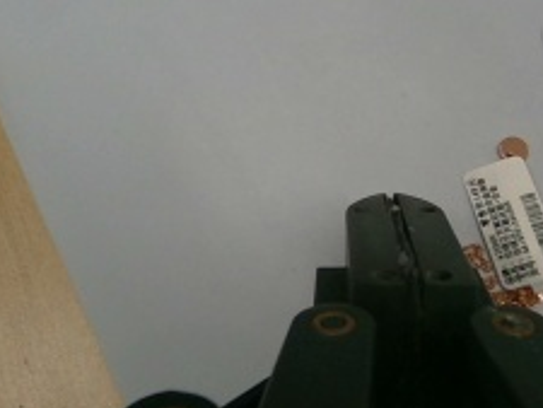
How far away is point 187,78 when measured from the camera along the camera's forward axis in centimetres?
14.9

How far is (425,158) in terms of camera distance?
0.130 meters

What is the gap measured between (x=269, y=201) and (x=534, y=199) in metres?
0.066

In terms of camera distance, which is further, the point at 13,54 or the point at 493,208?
the point at 13,54

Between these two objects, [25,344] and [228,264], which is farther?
[25,344]

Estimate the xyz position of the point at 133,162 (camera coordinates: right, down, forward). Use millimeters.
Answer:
(-35, -11, 145)

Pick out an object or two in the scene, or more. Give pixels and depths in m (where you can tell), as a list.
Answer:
- grey mat (235,78): 0.147 m
- small clear bag (515,223)

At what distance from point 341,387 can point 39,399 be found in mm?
118

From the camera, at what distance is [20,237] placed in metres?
0.164

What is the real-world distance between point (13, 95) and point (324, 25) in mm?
89

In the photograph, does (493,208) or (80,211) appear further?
(80,211)

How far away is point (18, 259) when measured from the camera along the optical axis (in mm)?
162

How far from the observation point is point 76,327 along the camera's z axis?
15.3 centimetres

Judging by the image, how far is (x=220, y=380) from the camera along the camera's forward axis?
125 mm

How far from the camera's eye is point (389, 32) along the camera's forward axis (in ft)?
0.469

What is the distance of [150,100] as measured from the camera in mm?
149

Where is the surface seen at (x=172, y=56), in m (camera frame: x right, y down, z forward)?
(-0.027, -0.041, 0.152)

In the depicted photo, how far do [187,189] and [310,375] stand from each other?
0.283 ft
